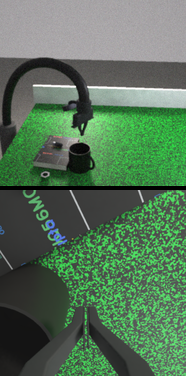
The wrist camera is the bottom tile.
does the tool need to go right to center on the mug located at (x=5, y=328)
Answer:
Nope.
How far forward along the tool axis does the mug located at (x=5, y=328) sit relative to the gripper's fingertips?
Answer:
80 mm.
